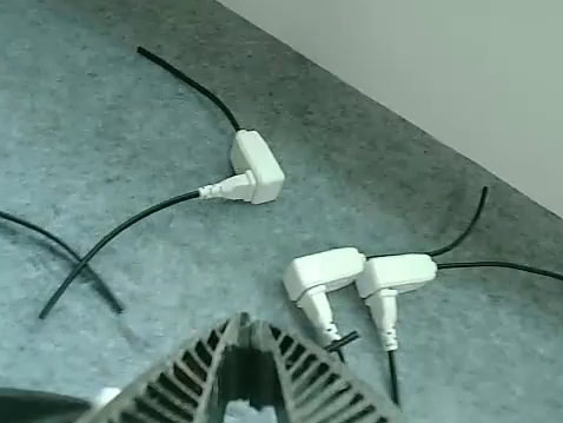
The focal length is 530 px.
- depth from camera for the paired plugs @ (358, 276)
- Maybe 36.4 centimeters.
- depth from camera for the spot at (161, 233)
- Maybe 36.5 centimeters.
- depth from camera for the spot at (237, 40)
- Maybe 48.9 centimeters.
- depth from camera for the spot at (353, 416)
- Maybe 9.0 centimeters.
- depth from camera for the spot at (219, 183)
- Maybe 37.2 centimeters.
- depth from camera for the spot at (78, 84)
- Maybe 42.3 centimeters.
